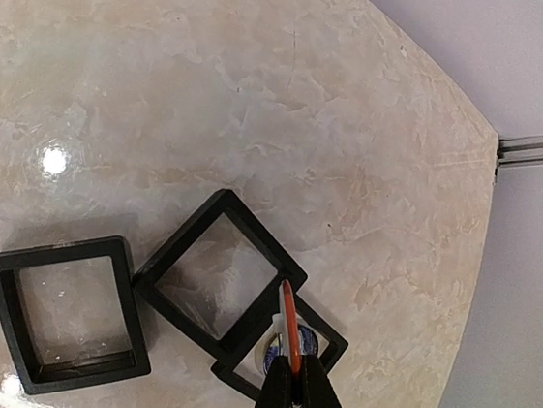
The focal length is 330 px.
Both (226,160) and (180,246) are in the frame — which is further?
(226,160)

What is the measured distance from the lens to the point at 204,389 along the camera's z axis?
6.88 inches

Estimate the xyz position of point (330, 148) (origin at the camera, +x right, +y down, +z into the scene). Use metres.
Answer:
(0.040, -0.037, 0.218)

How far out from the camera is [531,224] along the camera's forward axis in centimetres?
32.9

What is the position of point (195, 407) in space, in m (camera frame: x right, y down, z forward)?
(-0.048, 0.123, 0.171)

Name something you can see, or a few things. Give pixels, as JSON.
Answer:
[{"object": "thin orange-rimmed disc", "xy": [290, 324]}]

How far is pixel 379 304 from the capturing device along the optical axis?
0.785 feet

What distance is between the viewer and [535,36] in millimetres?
203

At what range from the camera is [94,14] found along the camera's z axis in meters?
0.15

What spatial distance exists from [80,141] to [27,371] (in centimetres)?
11.8

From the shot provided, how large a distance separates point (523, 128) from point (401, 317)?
0.30 meters

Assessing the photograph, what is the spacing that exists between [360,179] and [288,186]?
6.0 cm

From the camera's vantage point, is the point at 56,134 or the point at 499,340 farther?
the point at 499,340

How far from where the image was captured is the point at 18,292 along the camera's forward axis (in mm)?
129

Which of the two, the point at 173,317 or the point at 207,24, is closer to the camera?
the point at 173,317

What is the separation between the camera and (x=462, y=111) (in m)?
0.30

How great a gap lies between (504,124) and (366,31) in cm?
25.0

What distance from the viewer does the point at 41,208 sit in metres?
0.14
